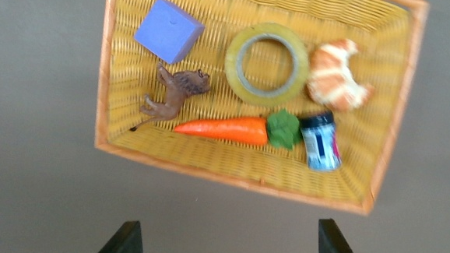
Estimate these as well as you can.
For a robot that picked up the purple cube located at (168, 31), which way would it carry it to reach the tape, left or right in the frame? right
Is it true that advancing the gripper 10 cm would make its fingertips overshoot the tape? No.
